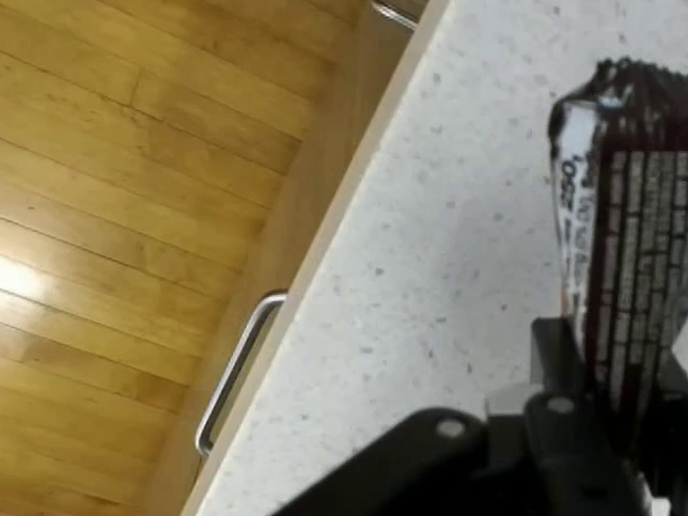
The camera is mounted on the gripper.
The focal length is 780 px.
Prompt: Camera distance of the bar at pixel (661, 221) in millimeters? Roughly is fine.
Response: 116

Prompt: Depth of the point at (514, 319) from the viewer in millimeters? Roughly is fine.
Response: 215

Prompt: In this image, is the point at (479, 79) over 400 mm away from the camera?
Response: nope

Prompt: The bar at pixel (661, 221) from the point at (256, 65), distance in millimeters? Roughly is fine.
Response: 1045

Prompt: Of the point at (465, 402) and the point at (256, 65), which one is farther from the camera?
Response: point at (256, 65)

